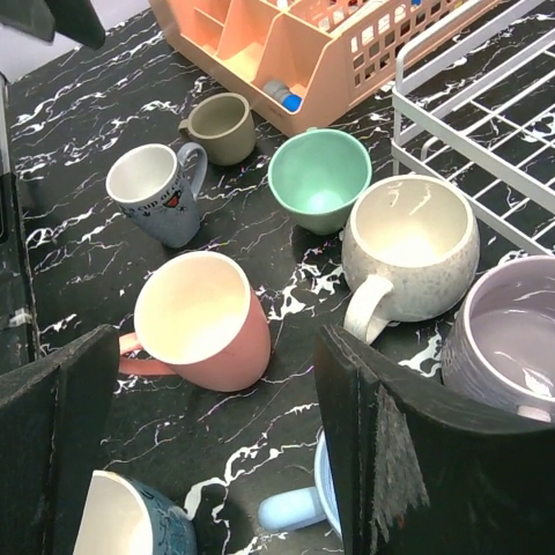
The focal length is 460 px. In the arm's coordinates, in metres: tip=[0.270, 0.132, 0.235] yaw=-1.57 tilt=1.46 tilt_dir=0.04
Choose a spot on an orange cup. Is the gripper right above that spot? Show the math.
Orange cup: pixel (200, 318)
Spot straight below the gripper: (309, 463)
Error right in the picture ≈ -0.064 m
Error up in the picture ≈ 0.095 m
Picture right, in the arm's axes = (cos(yaw), sin(yaw)) = (cos(-1.57), sin(-1.57)) = (0.001, -1.000)
Picture up, in the arm's axes = (-sin(yaw), cos(yaw)) = (1.000, 0.001)
Move = error right × picture right + error up × picture up = -0.064 × (0.001, -1.000) + 0.095 × (1.000, 0.001) = (0.095, 0.064) m
Target = tip + move = (0.270, 0.132) + (0.095, 0.064) = (0.365, 0.196) m
Distance to move = √(0.095² + 0.064²) = 0.115 m
Lined up (within 0.02 m)? 0.115 ≥ 0.02, so no
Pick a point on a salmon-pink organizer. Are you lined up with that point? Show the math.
Salmon-pink organizer: pixel (331, 49)
Spot straight below the gripper: (309, 463)
Error right in the picture ≈ 0.065 m
Error up in the picture ≈ 0.342 m
Picture right, in the arm's axes = (cos(yaw), sin(yaw)) = (cos(-1.57), sin(-1.57)) = (0.001, -1.000)
Picture up, in the arm's axes = (-sin(yaw), cos(yaw)) = (1.000, 0.001)
Move = error right × picture right + error up × picture up = 0.065 × (0.001, -1.000) + 0.342 × (1.000, 0.001) = (0.342, -0.065) m
Target = tip + move = (0.270, 0.132) + (0.342, -0.065) = (0.612, 0.067) m
Distance to move = √(0.342² + (-0.065)²) = 0.348 m
Lined up (within 0.02 m)? 0.348 ≥ 0.02, so no
